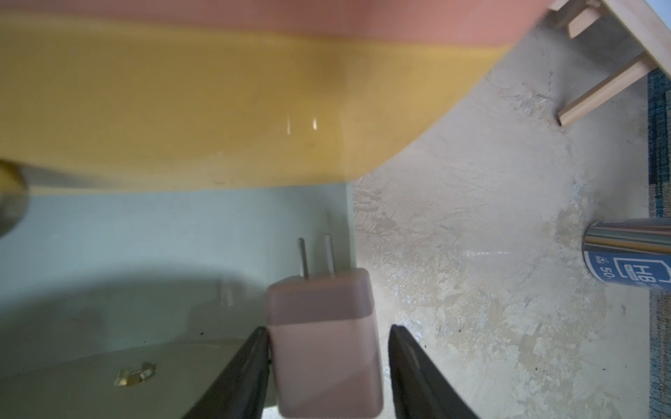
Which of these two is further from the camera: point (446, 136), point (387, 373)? point (446, 136)
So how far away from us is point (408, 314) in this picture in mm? 216
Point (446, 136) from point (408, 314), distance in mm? 171
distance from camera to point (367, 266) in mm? 212
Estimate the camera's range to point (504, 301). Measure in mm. 240
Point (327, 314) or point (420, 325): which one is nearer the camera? point (327, 314)
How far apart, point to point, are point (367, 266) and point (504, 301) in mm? 152
